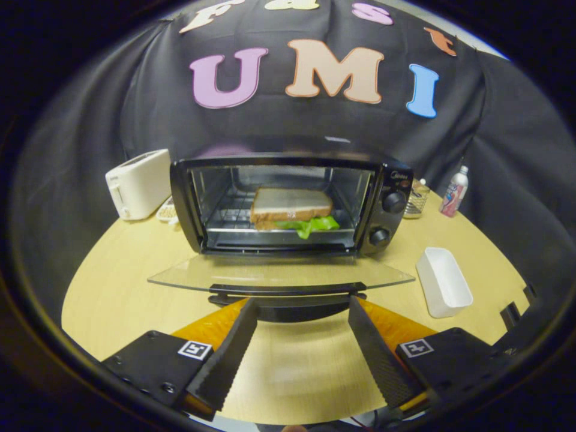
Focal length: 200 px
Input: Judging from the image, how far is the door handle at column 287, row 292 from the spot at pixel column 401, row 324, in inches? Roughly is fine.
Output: 4 inches
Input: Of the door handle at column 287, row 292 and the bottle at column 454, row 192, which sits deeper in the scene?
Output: The bottle
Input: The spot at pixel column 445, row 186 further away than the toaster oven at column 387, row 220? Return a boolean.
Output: True
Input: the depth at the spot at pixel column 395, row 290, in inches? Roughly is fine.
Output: 10 inches
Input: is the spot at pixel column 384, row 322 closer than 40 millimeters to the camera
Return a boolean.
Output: False
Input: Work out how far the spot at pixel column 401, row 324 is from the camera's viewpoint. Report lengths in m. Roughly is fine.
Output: 0.08 meters
